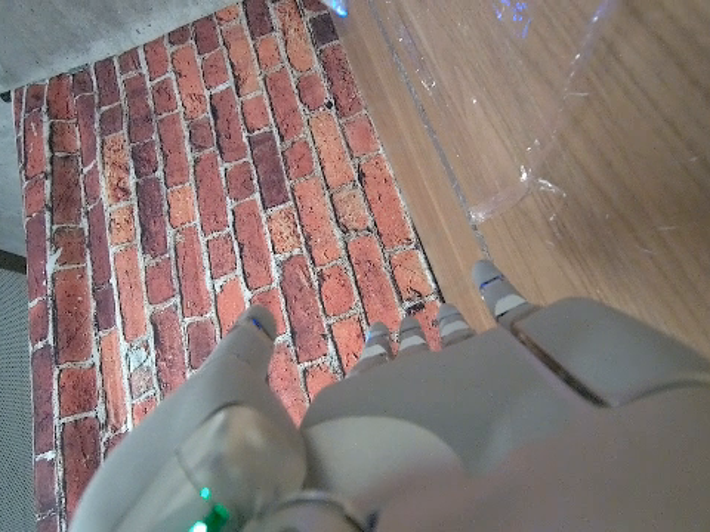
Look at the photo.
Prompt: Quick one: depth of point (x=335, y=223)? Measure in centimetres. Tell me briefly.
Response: The depth of point (x=335, y=223) is 65.0 centimetres.

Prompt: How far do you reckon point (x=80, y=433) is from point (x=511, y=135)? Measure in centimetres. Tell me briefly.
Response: The 3D distance between point (x=80, y=433) and point (x=511, y=135) comes to 82.3 centimetres.

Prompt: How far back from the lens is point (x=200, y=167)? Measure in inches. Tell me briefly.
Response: Point (x=200, y=167) is at a depth of 29.0 inches.

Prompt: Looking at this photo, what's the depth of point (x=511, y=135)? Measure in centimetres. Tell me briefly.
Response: The estimated depth of point (x=511, y=135) from the camera is 22.2 centimetres.

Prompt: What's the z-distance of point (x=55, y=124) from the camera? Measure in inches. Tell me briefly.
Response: Along the camera's viewing axis, point (x=55, y=124) is 33.1 inches out.

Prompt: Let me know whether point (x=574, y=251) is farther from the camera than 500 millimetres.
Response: no

